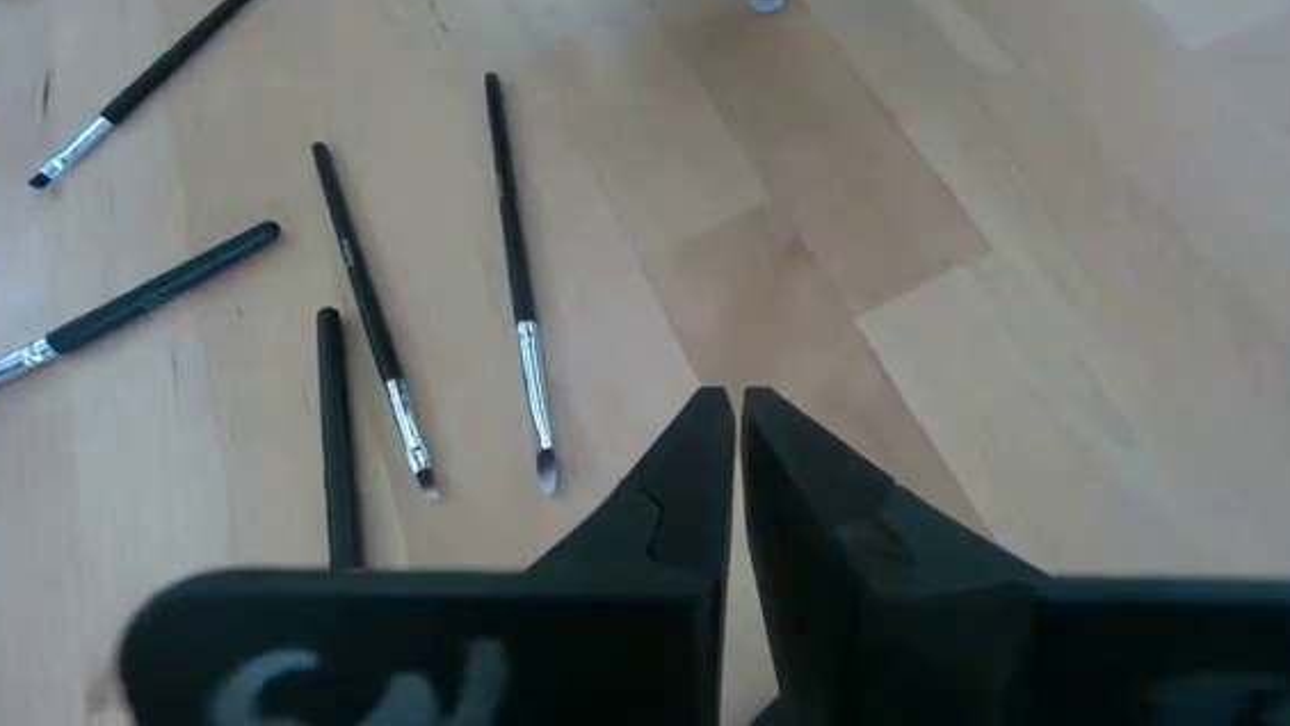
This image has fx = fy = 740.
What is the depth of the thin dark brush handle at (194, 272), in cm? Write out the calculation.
Actual size ≈ 8.4 cm
Endpoints: (51, 347), (280, 229)
Size in the image = √((280 − 51)² + (347 − 229)²) = 258 px
Distance = focal length × actual size / size in the image = 740 × 8.4 / 258 = 24.1 cm
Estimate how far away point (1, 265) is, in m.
0.272
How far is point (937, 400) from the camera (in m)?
0.201
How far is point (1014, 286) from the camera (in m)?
0.212
